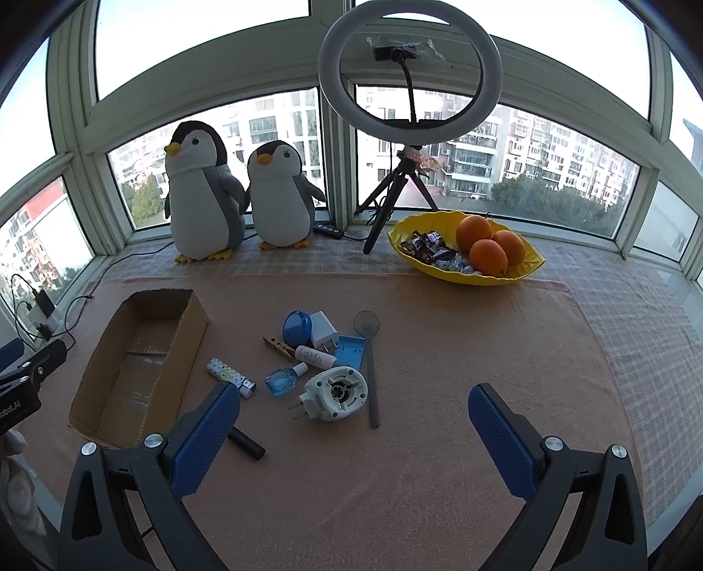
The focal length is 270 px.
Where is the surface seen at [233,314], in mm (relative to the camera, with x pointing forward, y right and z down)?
(406, -191, 14)

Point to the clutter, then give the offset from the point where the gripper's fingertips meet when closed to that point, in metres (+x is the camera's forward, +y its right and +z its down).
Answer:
(325,356), offset (0.194, -0.034, 0.025)

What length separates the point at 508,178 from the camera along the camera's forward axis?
51.1 cm

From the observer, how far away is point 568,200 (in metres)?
0.518

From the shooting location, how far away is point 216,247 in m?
0.509

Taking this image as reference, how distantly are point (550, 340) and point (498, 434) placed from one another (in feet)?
1.236

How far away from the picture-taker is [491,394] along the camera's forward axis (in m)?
0.090

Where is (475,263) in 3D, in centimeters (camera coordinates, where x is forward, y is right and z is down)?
(42.8, 21.0, -7.2)

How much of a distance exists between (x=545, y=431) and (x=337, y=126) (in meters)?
0.575

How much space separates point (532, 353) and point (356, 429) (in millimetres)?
276

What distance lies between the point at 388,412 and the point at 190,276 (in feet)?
1.504

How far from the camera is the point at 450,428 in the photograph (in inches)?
10.78

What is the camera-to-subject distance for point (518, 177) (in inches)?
19.84

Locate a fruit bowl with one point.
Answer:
(465, 252)

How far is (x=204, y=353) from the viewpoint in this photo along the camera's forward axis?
1.160 feet

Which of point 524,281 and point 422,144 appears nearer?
point 422,144

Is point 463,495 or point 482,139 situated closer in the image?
point 463,495

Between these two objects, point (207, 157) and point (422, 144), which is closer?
point (422, 144)

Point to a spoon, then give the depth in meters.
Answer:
(371, 364), 0.335 meters

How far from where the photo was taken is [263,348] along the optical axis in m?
0.360
